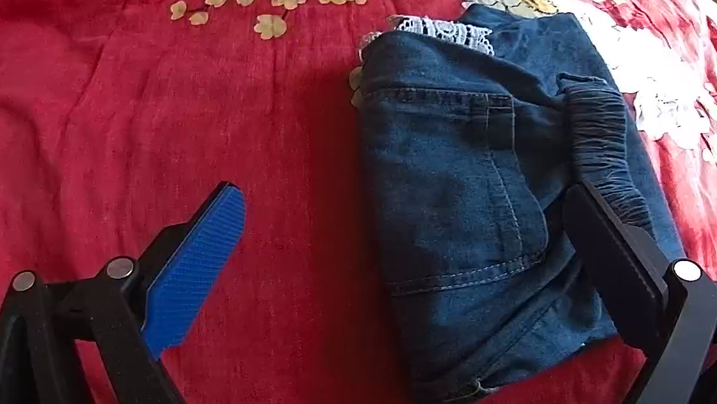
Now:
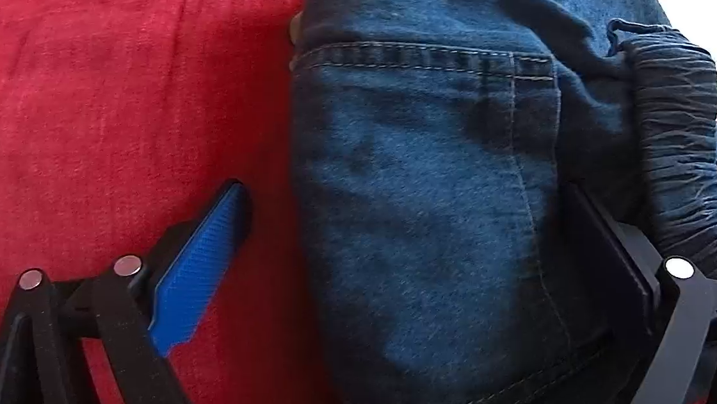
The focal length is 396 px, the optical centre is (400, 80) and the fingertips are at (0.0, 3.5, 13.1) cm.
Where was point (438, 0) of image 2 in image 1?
[445, 65]
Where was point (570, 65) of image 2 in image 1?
[527, 100]
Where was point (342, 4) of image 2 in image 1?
[392, 67]
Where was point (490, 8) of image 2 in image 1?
[474, 70]
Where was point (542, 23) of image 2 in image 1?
[507, 77]
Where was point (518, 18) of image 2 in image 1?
[491, 76]
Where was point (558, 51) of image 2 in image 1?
[518, 93]
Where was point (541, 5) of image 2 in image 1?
[507, 67]
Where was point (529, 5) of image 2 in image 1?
[499, 67]
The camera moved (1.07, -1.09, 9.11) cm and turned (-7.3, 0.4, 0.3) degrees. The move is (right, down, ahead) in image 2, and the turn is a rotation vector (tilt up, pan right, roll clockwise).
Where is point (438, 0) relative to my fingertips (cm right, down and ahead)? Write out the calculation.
In image 1: (445, 65)
Lens distortion: small
Corrected for the turn = (445, 65) rotated by (7.3, -0.4, -0.3) degrees = (443, 14)
Shift in y = 14 - 0 = 14 px
Pixels from centre = 14 - 80 = -66 px
Depth = (focal length * move down - pixels from centre * move ahead) / shift = (396 * (-1.09) - (-66) * 9.11) / 14 = (-431.64 - (-601.26)) / 14 = 169.62 / 14 = 12.1 cm
Right of the camera = (x - centre x) * depth / focal length = (438 - 400) * 12.1 / 396 = 1.2 cm
Down from the camera = (y - centre y) * depth / focal length = (0 - 80) * 12.1 / 396 = -2.4 cm
From the fingertips = (right, down, depth) - fingertips = (1.2, -2.4, 12.1) - (0.0, 3.5, 13.1) = (1.2, -5.9, -1.0) cm
Between the fingers? no
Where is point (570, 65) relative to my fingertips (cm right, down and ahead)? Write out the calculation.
In image 1: (527, 100)
Lens distortion: too large to triangulate
Depth ~ 11.2 cm
Right of the camera ~ 5.1 cm
Down from the camera ~ -0.4 cm
From the fingertips = (right, down, depth) - fingertips = (5.1, -0.4, 11.2) - (0.0, 3.5, 13.1) = (5.1, -3.9, -1.9) cm
Between the fingers? no
